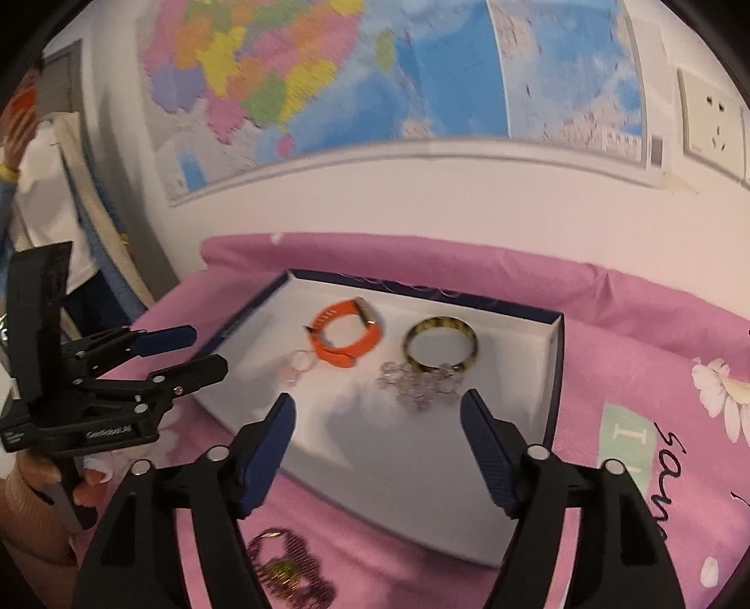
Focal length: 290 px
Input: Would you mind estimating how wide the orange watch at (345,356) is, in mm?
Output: I'd estimate 60 mm.
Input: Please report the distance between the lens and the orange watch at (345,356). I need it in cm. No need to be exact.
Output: It's about 23 cm away.
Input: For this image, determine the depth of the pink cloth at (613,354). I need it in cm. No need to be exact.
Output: 18 cm from the camera.
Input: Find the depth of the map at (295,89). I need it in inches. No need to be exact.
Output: Maybe 10 in.
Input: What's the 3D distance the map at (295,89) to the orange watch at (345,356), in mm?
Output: About 317 mm, straight-line.
